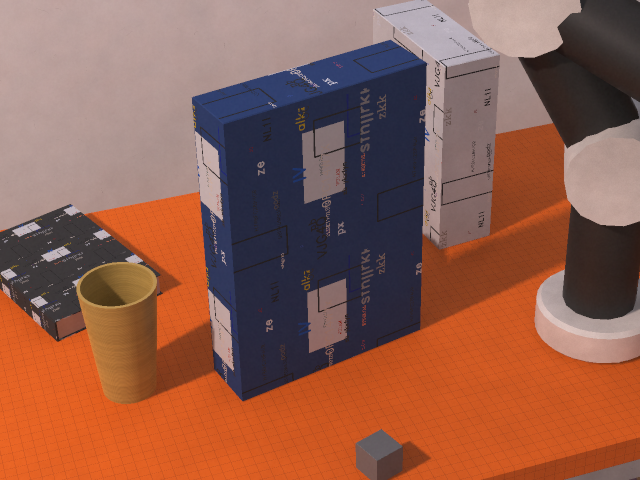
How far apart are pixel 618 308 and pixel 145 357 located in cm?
42.5

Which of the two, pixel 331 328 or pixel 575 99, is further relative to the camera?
pixel 331 328

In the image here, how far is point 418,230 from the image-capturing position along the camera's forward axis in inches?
47.25

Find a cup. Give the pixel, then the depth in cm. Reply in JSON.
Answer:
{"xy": [122, 328], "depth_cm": 112.9}

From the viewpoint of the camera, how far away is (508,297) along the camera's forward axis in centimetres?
130.6

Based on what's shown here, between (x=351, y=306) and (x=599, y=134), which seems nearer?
(x=599, y=134)

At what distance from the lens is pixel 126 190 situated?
5.327 feet

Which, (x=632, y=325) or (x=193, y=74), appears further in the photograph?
(x=193, y=74)

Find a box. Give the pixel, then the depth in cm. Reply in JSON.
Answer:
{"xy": [450, 118], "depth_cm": 129.6}

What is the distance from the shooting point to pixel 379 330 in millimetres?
1235

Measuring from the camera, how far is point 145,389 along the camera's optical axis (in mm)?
1183

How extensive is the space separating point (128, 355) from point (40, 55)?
485mm

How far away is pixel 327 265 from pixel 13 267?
1.151 ft

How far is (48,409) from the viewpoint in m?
1.181

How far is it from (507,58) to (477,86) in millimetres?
434

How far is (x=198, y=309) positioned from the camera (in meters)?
1.300

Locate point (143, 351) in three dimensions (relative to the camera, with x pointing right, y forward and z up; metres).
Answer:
(-0.152, 1.156, -0.096)

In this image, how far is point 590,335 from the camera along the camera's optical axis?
3.937 ft

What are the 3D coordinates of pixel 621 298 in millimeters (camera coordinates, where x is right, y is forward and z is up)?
(271, 1206, -53)
